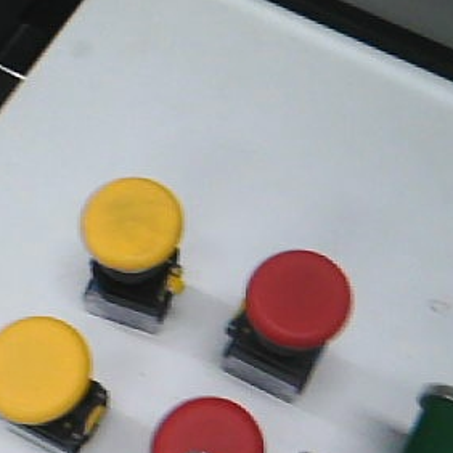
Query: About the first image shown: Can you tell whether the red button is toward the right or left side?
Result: Right
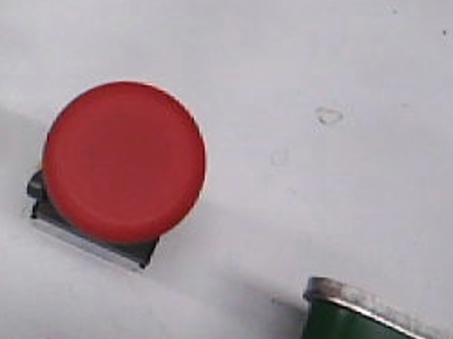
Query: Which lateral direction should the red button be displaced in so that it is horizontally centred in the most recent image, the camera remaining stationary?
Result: Right
